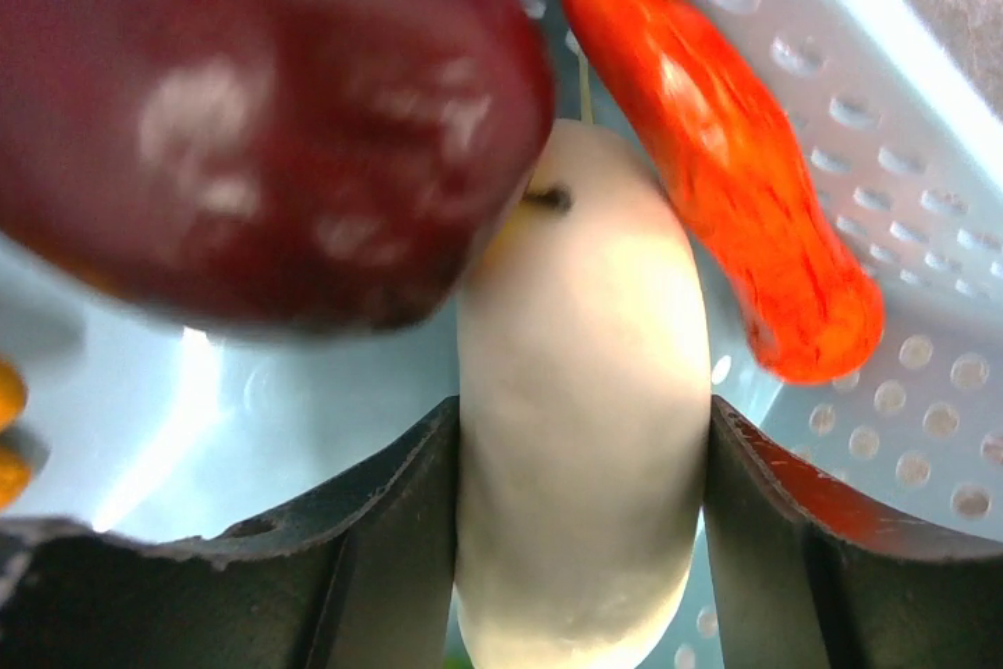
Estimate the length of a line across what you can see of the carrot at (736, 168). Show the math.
Actual size ≈ 2.6 cm
Edges: (674, 204), (794, 136)
Size in the image = √((794 - 674)² + (204 - 136)²) = 138 px
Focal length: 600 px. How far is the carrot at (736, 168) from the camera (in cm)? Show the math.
Depth = focal length × actual size / size in the image = 600 × 2.6 / 138 = 11.3 cm
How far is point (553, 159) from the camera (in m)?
0.11
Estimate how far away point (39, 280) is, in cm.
11.3
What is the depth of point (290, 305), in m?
0.08
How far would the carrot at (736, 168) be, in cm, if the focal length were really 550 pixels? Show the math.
Depth = focal length × actual size / size in the image = 550 × 2.6 / 138 = 10.4 cm
